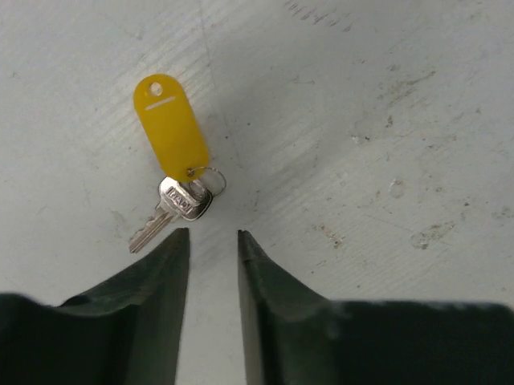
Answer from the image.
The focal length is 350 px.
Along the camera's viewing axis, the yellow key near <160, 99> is 0.152m out.
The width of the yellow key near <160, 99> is 0.023m.
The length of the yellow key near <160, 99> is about 0.049m.
